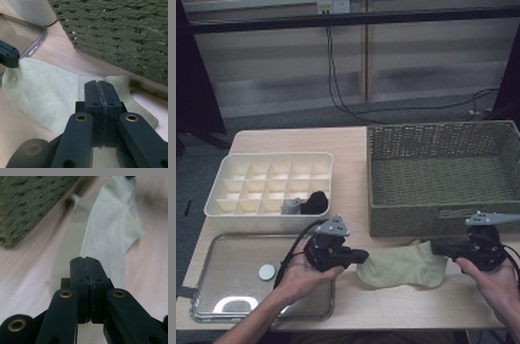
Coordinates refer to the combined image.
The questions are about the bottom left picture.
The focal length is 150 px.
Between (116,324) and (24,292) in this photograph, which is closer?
(116,324)

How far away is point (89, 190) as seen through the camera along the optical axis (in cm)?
25.1

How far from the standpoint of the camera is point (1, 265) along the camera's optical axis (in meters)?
0.142

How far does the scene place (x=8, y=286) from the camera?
0.134m

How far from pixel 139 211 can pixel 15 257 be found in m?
0.209

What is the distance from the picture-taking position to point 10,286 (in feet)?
0.442

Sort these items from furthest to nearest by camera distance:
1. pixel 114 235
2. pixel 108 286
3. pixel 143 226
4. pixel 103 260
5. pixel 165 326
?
pixel 143 226 > pixel 114 235 > pixel 103 260 > pixel 108 286 > pixel 165 326

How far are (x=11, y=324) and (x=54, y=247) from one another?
125 millimetres

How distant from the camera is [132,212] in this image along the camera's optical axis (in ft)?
0.765

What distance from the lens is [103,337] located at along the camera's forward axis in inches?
5.40

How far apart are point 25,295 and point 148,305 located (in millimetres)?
128

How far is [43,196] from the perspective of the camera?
0.165 meters

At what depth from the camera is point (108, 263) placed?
172 millimetres

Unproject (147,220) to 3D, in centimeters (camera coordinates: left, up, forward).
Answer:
(-10.0, 6.3, 25.1)

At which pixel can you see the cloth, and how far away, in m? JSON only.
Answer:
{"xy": [112, 225], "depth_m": 0.193}

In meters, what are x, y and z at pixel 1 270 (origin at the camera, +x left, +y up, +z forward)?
(0.080, -0.010, 0.139)

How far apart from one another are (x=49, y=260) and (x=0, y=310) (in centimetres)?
6.7

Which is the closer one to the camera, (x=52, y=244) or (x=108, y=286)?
(x=108, y=286)
